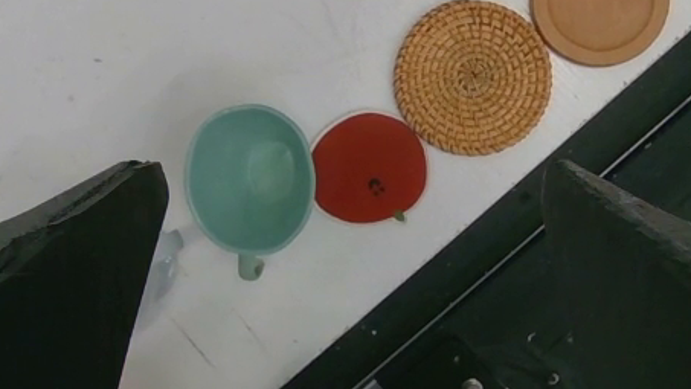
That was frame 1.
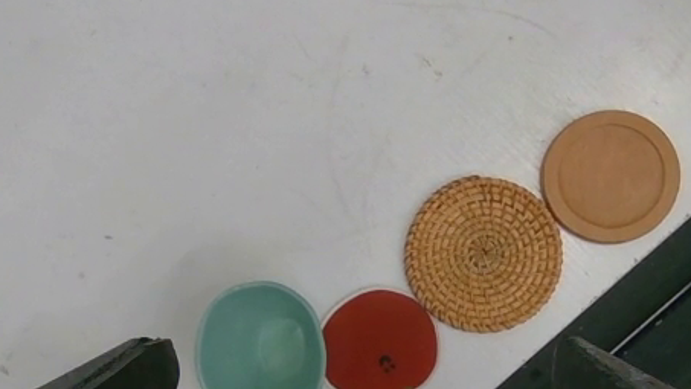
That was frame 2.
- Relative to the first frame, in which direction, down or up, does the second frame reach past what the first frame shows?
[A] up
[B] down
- [A]
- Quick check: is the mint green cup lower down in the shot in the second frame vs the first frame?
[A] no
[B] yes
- [B]
